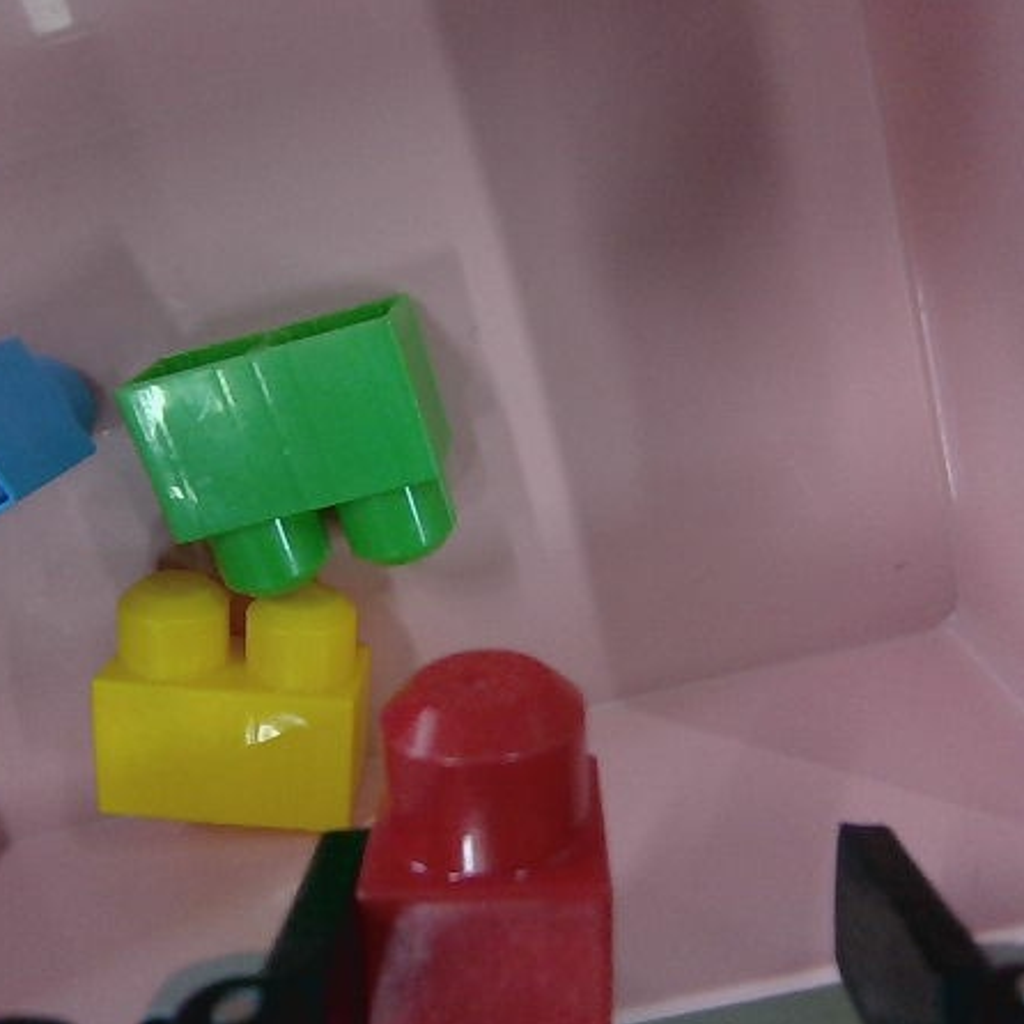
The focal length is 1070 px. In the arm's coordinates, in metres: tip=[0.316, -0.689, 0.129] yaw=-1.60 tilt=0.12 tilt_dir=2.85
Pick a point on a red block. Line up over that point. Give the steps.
Red block: at (483, 857)
Spot straight below the gripper: (602, 875)
Error right in the image ≈ -0.016 m
Error up in the image ≈ 0.013 m
Image right, in the arm's axes = (cos(yaw), sin(yaw)) = (cos(-1.60), sin(-1.60)) = (-0.029, -1.000)
Image up, in the arm's axes = (-sin(yaw), cos(yaw)) = (1.000, -0.029)
Move = error right × image right + error up × image up = -0.016 × (-0.029, -1.000) + 0.013 × (1.000, -0.029) = (0.013, 0.016) m
Target = tip + move = (0.316, -0.689) + (0.013, 0.016) = (0.329, -0.673) m
Distance to move = √(0.013² + 0.016²) = 0.021 m
Lined up before the move (within 0.02 m)? 0.021 ≥ 0.02, so no
